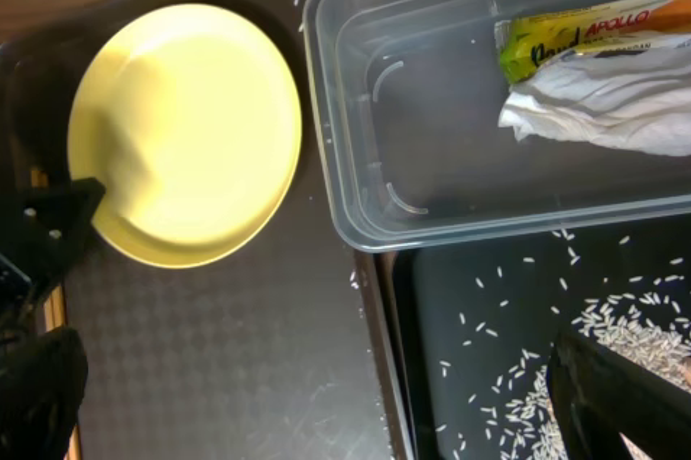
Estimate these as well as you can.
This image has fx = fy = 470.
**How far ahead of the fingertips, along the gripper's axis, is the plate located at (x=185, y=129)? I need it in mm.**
267

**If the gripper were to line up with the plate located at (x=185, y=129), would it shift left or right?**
left

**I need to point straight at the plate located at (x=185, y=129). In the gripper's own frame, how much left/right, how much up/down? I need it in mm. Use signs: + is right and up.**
(-95, -28)

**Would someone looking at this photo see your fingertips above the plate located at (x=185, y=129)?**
no

